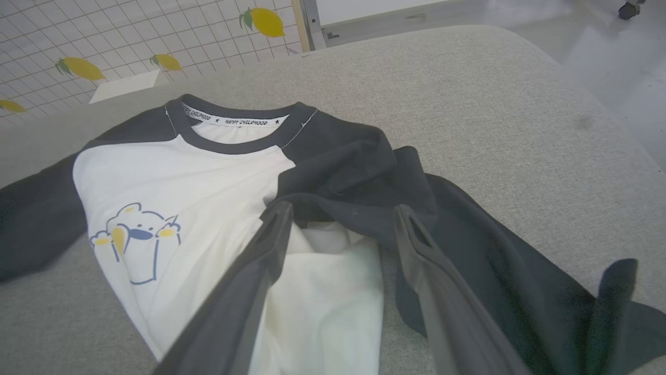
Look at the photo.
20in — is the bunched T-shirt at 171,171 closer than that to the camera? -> Yep.
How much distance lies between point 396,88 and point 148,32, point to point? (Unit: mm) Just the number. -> 776
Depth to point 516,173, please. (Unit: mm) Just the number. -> 215
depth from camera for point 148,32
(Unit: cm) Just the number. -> 68.5
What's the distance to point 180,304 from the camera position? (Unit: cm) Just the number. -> 15.1
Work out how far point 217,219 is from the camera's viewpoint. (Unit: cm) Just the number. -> 17.8
